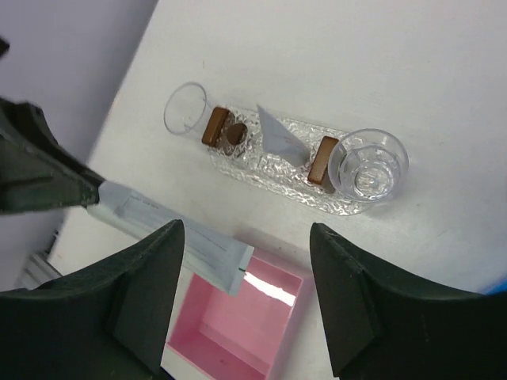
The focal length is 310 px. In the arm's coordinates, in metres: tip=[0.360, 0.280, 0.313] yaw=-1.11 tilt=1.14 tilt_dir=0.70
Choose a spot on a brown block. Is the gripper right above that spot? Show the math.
Brown block: pixel (318, 173)
Spot straight below the gripper: (353, 246)
Gap right in the picture: about -0.022 m
Gap up in the picture: about 0.084 m
Picture right, in the arm's axes = (cos(yaw), sin(yaw)) = (cos(-1.11), sin(-1.11)) = (0.445, -0.896)
Picture up, in the arm's axes = (-sin(yaw), cos(yaw)) = (0.896, 0.445)
Move = gap right * picture right + gap up * picture up = -0.022 * (0.445, -0.896) + 0.084 * (0.896, 0.445) = (0.065, 0.057) m
New position = tip + move = (0.360, 0.280) + (0.065, 0.057) = (0.425, 0.337) m
Distance to move = sqrt(0.065^2 + 0.057^2) = 0.086 m
Lined up (within 0.02 m)? 0.086 >= 0.02, so no
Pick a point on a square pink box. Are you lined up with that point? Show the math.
Square pink box: pixel (238, 336)
Spot straight below the gripper: (353, 246)
Gap right in the picture: about -0.172 m
Gap up in the picture: about -0.130 m
Picture right, in the arm's axes = (cos(yaw), sin(yaw)) = (cos(-1.11), sin(-1.11)) = (0.445, -0.896)
Picture up, in the arm's axes = (-sin(yaw), cos(yaw)) = (0.896, 0.445)
Move = gap right * picture right + gap up * picture up = -0.172 * (0.445, -0.896) + (-0.130) * (0.896, 0.445) = (-0.193, 0.096) m
New position = tip + move = (0.360, 0.280) + (-0.193, 0.096) = (0.167, 0.376) m
Distance to move = sqrt((-0.193)^2 + 0.096^2) = 0.216 m
Lined up (within 0.02 m)? 0.216 >= 0.02, so no
